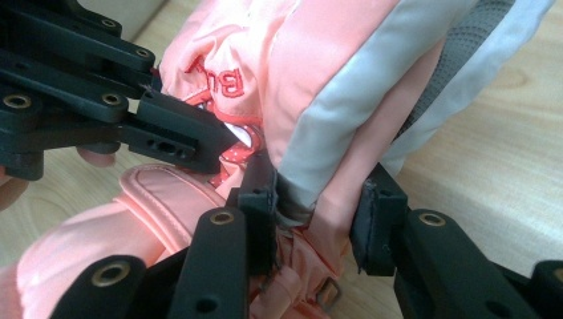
Report the depth value at the spot at pixel (215, 273). Use m.

About 0.051 metres.

Report the depth value at the spot at pixel (199, 165). Use m.

About 0.092 metres.

Report the depth value at the spot at pixel (45, 184). Use m.

About 0.220 metres.

Report the depth value at the spot at pixel (542, 133). Use m.

About 0.136 metres.

Report the depth value at the spot at pixel (72, 108). Use m.

About 0.085 metres.

